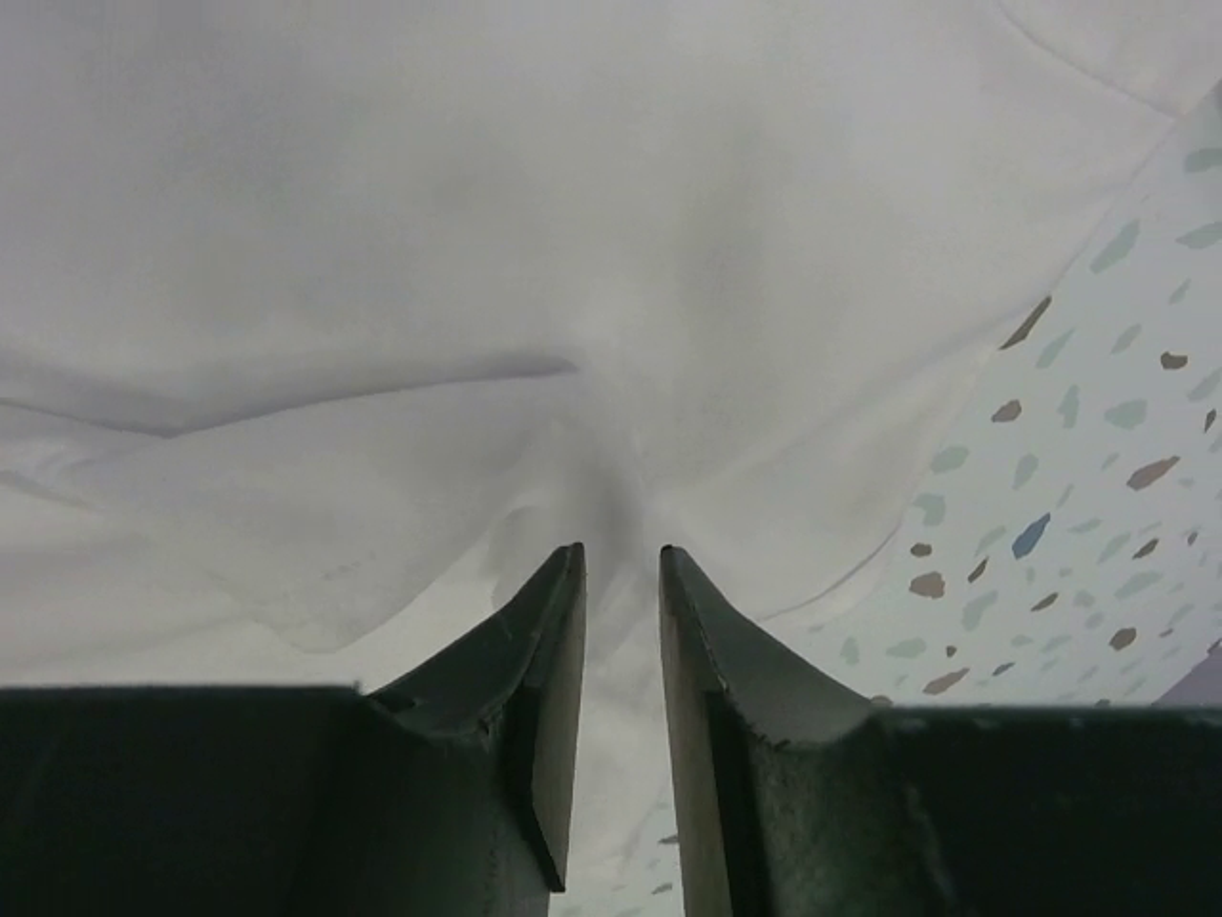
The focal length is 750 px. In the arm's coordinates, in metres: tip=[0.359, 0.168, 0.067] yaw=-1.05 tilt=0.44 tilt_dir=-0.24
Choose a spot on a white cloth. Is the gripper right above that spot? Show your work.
White cloth: pixel (396, 297)
Going straight down, the gripper lands at: (561, 442)
Offset right in the image ~ -0.034 m
Offset up in the image ~ 0.039 m
Image right, in the arm's axes = (cos(yaw), sin(yaw)) = (cos(-1.05), sin(-1.05)) = (0.498, -0.867)
Image up, in the arm's axes = (-sin(yaw), cos(yaw)) = (0.867, 0.498)
Move = offset right * image right + offset up * image up = -0.034 * (0.498, -0.867) + 0.039 * (0.867, 0.498) = (0.017, 0.049) m
New position = tip + move = (0.359, 0.168) + (0.017, 0.049) = (0.376, 0.217) m
Length of the move = sqrt(0.017**2 + 0.049**2) = 0.052 m
Lined up (within 0.02 m)? 0.052 >= 0.02, so no
